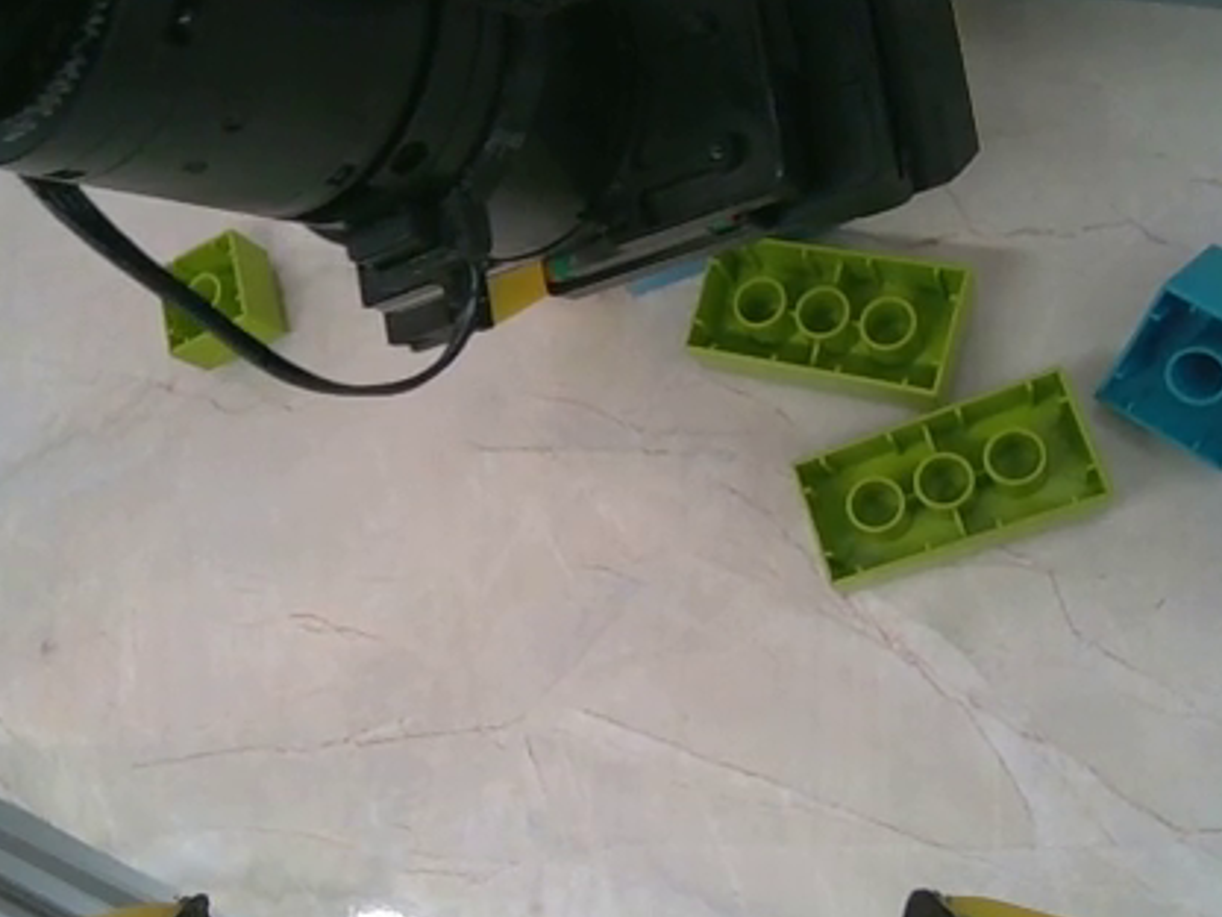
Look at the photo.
direction to move the small lime-green square brick seen at (233, 271) to reach the longer lime-green brick seen at (997, 468), left or right: right
The way the longer lime-green brick seen at (997, 468) must go, vertically in the frame, to land at the small lime-green square brick seen at (233, 271) is up.
